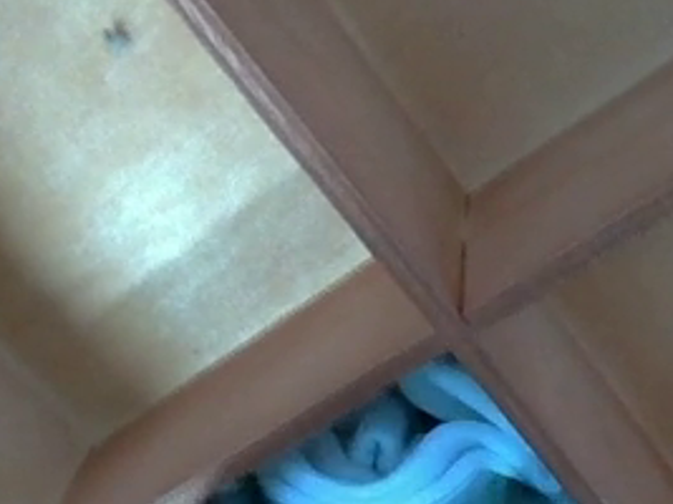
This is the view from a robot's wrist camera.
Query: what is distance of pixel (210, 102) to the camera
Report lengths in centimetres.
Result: 15.8 cm
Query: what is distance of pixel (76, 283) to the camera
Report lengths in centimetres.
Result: 17.3 cm
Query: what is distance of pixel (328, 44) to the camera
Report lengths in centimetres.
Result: 13.7 cm
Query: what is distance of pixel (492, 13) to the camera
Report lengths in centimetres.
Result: 14.6 cm
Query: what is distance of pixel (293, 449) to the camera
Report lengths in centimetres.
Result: 13.7 cm
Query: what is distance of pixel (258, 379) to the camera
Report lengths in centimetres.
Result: 14.9 cm
